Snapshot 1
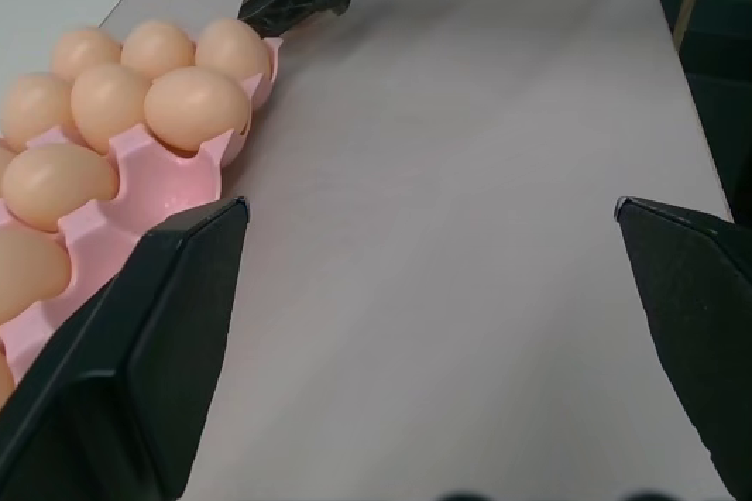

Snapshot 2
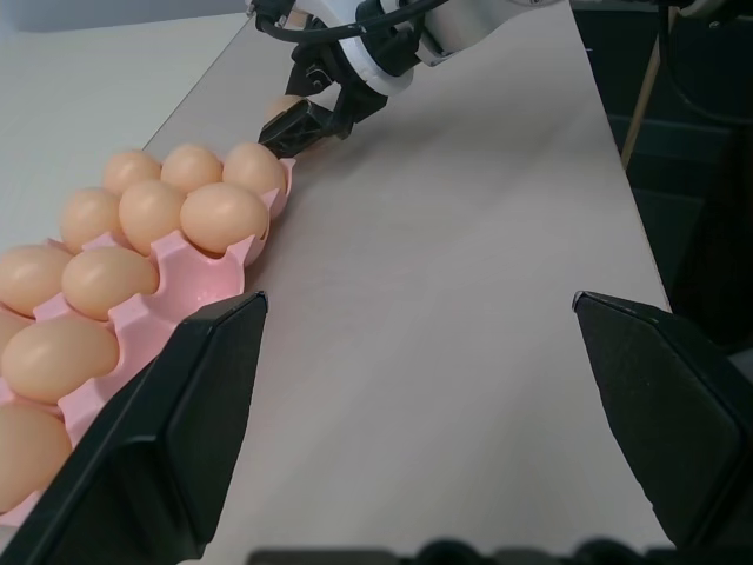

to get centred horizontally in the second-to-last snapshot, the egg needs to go right.
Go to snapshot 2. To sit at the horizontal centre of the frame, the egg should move right.
